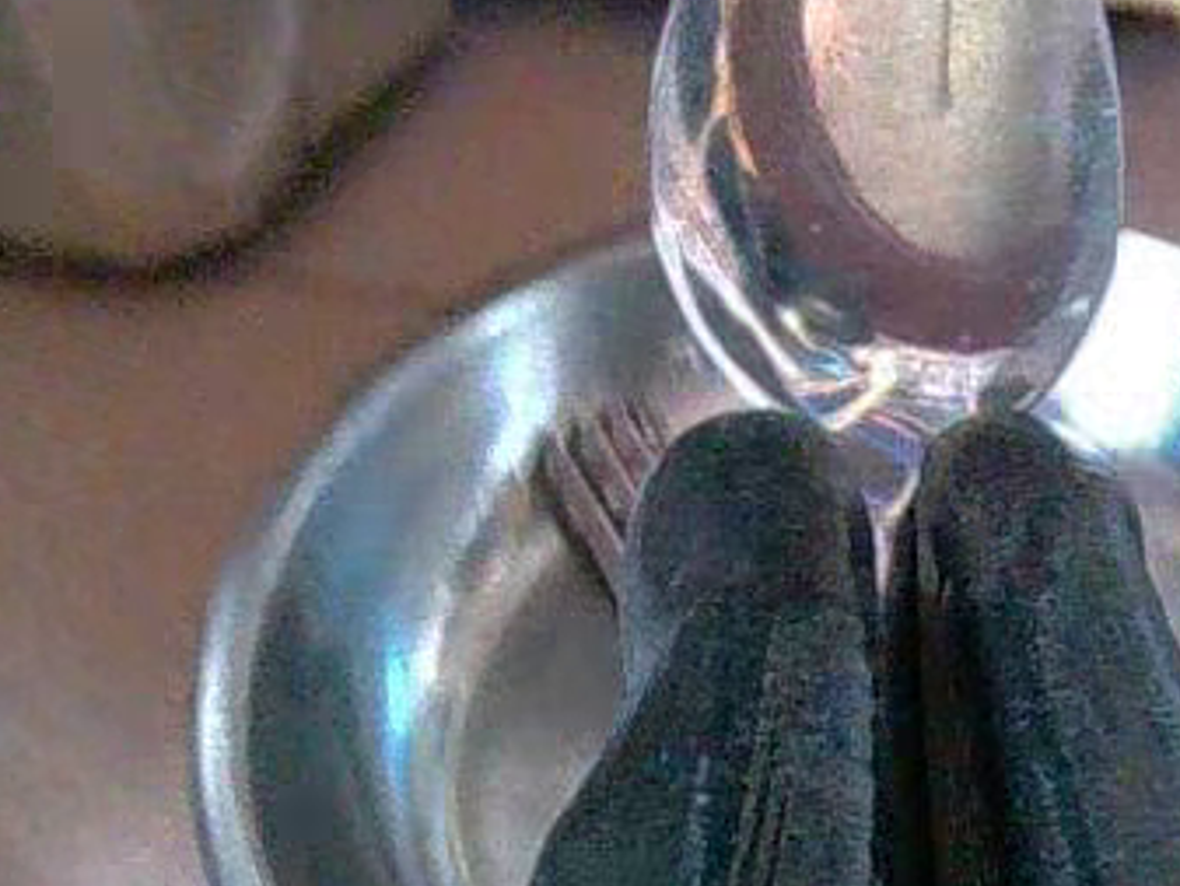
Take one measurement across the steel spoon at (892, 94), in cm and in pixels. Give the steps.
Real span: about 4.4 cm
Edge pixels: (653, 94), (1115, 94)
Apparent span = 1115 - 653 = 462 px
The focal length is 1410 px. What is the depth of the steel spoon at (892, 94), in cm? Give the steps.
Distance from the camera = focal length * real span / apparent span = 1410 * 4.4 / 462 = 13.4 cm
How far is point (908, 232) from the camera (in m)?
0.12
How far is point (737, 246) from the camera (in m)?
0.13
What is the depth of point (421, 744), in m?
0.19
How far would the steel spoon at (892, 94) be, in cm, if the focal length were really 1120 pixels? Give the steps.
Distance from the camera = focal length * real span / apparent span = 1120 * 4.4 / 462 = 10.7 cm
